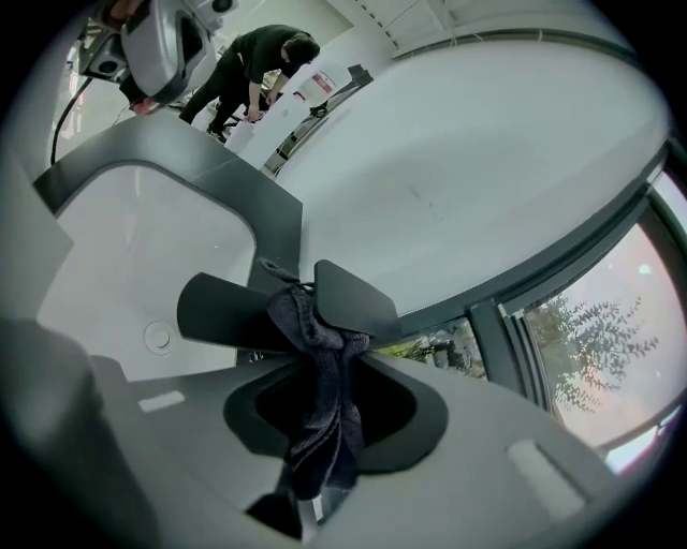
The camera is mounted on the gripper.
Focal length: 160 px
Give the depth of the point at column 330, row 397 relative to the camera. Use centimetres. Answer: 8.6 centimetres
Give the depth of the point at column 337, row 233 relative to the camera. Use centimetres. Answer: 35.8 centimetres
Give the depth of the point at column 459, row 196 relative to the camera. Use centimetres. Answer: 20.0 centimetres
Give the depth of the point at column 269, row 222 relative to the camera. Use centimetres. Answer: 33.7 centimetres
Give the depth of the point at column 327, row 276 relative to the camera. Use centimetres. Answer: 10.5 centimetres
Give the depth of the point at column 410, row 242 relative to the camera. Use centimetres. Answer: 23.0 centimetres
